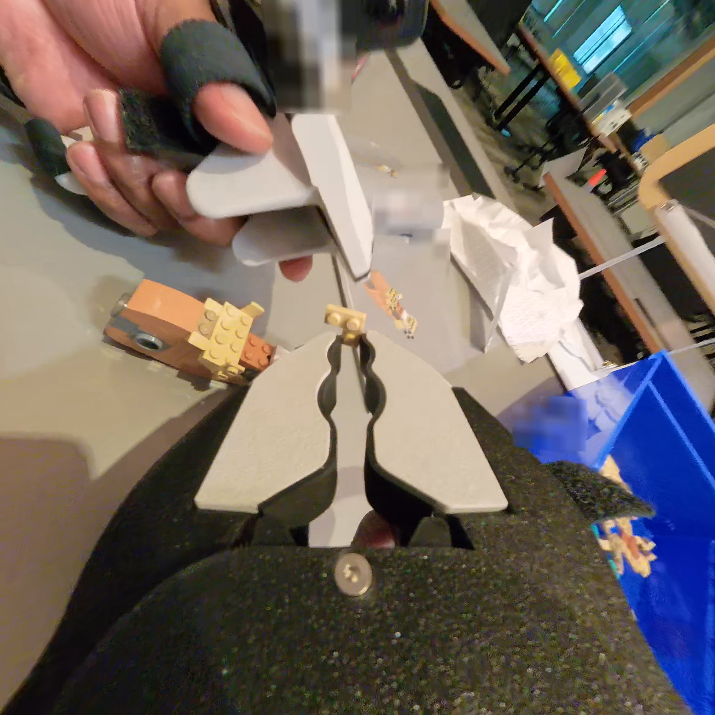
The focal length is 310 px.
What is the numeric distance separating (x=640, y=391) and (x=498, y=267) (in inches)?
7.17

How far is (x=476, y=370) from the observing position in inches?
12.38

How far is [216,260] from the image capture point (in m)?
0.204

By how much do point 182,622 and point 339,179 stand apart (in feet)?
0.386

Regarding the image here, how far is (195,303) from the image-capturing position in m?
0.139

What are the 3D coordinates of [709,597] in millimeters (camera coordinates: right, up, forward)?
(308, -209, 279)

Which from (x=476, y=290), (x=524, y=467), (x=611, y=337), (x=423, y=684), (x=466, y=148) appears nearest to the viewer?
(x=423, y=684)

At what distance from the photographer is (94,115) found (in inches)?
4.50

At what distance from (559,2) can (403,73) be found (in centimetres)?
708.7

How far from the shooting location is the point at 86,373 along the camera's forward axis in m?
0.144

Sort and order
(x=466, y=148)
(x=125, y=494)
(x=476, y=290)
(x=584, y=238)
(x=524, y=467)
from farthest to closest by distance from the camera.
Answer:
(x=584, y=238), (x=466, y=148), (x=476, y=290), (x=125, y=494), (x=524, y=467)

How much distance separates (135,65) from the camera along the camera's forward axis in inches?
4.72

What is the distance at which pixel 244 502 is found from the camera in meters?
0.063

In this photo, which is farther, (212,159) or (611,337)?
(611,337)

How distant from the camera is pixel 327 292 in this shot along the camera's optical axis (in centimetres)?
24.7

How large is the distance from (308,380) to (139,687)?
0.069 meters

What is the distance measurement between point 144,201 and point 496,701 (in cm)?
18.7

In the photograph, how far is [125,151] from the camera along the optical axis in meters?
0.122

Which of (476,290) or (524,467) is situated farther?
(476,290)

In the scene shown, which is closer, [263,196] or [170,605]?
[170,605]

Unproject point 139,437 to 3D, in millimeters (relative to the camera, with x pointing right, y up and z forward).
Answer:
(-102, -37, 145)

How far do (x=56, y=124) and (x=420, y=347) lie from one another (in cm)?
25.3

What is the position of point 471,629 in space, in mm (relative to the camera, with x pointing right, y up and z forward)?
(16, -38, 44)
